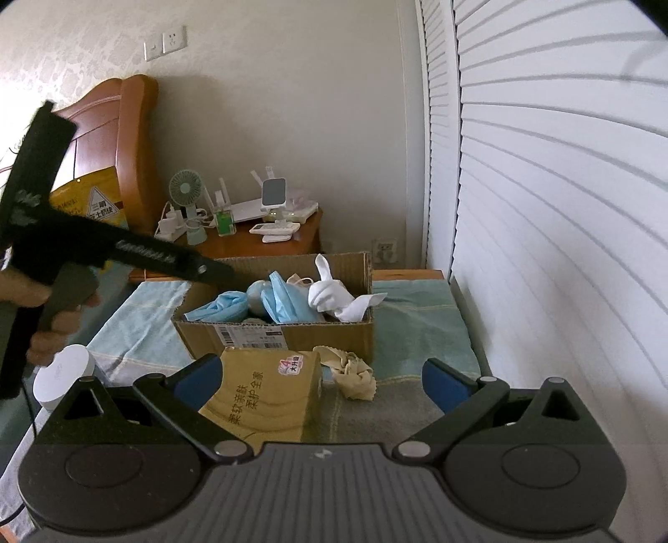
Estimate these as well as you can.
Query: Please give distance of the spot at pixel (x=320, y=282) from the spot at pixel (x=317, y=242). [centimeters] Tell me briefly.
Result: I get 60.5 centimetres.
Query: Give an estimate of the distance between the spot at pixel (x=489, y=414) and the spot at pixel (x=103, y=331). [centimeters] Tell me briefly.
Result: It's about 55.4 centimetres.
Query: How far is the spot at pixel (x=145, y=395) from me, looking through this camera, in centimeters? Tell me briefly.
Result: I'd estimate 7.1 centimetres.
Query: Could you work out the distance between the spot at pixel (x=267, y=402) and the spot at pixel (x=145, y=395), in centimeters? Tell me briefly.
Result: That's roughly 17.2 centimetres.
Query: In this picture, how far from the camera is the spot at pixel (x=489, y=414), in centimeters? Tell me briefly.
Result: That's 6.7 centimetres.
